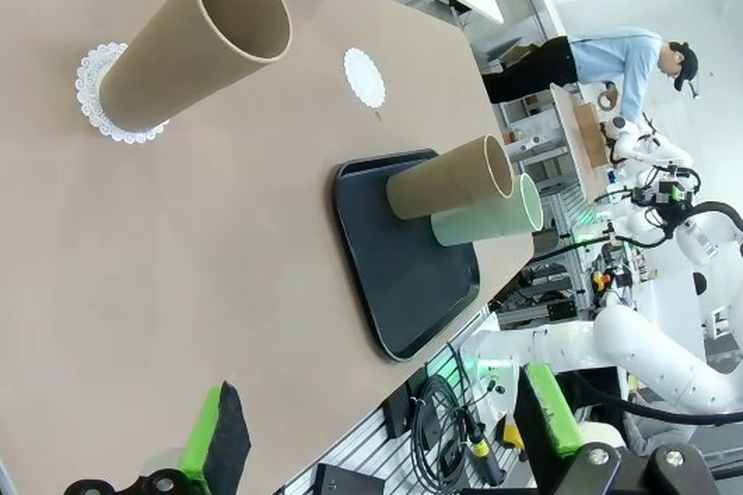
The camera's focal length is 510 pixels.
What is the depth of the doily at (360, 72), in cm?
77.3
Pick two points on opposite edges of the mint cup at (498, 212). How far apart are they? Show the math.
True span ≈ 17.5 cm
Opposite edges: (434, 234), (539, 199)
Apparent span = sqrt((539 - 434)^2 + (234 - 199)^2) = 111 px
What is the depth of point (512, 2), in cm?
377.8
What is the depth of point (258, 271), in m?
0.49
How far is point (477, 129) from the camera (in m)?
1.07
